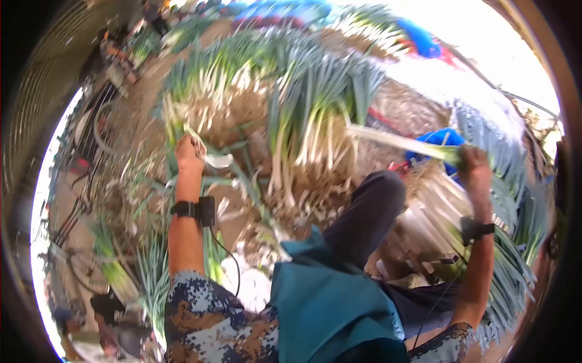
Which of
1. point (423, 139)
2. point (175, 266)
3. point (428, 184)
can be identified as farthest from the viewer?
point (423, 139)

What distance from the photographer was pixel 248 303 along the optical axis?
2.633 feet

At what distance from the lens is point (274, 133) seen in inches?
38.73

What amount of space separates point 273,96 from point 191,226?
0.920 metres

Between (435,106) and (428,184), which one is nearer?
(428,184)

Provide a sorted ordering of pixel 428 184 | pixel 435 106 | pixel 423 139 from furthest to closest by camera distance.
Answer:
1. pixel 435 106
2. pixel 423 139
3. pixel 428 184

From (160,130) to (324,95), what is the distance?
1.369 meters

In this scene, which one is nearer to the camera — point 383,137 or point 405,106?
point 383,137

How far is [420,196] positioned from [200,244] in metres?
0.677

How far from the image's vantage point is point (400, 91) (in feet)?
3.347

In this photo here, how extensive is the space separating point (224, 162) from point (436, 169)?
734 millimetres

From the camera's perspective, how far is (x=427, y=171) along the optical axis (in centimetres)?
51.5

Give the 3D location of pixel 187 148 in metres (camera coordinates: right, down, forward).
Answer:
(-0.242, -0.087, 0.412)

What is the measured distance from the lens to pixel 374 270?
0.742m

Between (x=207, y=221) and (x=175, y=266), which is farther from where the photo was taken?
(x=207, y=221)

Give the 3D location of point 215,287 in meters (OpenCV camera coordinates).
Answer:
(-0.122, 0.184, 0.277)

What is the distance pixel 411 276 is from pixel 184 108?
5.779ft

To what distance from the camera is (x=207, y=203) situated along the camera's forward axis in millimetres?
387

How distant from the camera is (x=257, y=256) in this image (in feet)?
2.832

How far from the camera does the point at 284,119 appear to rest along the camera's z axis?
0.980m

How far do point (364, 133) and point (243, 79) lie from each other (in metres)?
0.956

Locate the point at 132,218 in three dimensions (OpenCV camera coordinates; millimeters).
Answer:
(-1254, 289, 1132)

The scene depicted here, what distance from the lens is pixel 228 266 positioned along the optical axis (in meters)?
0.855
